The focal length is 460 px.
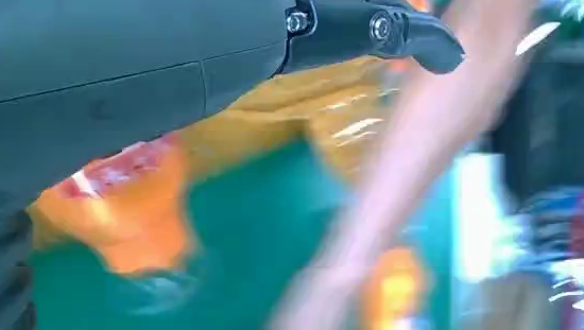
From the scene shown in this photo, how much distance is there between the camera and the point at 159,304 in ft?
1.18

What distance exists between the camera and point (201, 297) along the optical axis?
0.39 m

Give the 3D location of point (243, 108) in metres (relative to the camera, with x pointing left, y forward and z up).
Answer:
(0.041, 0.406, 0.049)

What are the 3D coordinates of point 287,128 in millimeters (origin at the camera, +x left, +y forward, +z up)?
(4, 466, 37)

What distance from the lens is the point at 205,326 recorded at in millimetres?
399

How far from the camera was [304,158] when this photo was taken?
497 mm

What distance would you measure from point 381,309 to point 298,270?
134mm

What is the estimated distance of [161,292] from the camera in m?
0.36

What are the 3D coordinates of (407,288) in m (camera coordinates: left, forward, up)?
(-0.149, 0.573, -0.159)

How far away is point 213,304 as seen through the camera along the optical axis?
1.327ft

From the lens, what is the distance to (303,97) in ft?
1.54

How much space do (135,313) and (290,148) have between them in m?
0.21

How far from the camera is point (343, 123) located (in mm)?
490

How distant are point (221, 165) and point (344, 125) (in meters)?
0.15

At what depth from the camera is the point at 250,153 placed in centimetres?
42.5
